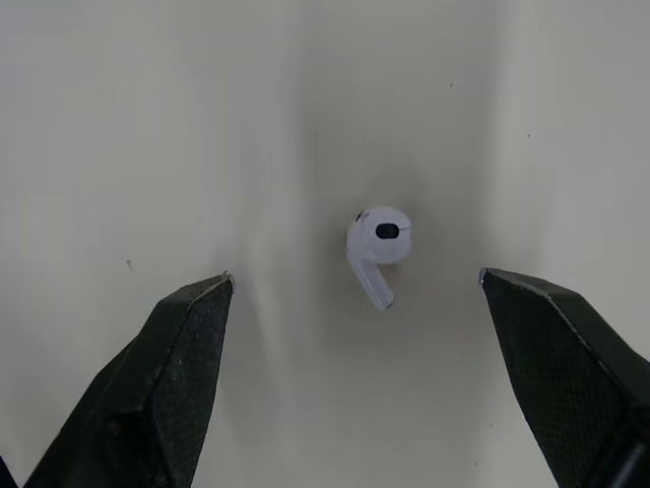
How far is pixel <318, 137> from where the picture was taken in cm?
9.7 cm.
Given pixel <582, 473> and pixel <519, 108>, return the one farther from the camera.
Pixel <519, 108>.
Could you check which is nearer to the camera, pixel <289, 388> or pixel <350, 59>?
Pixel <350, 59>.
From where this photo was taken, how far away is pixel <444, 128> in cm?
9.7 cm.
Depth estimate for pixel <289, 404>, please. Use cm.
11.8 cm.
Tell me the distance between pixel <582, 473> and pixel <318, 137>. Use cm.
8.4 cm.
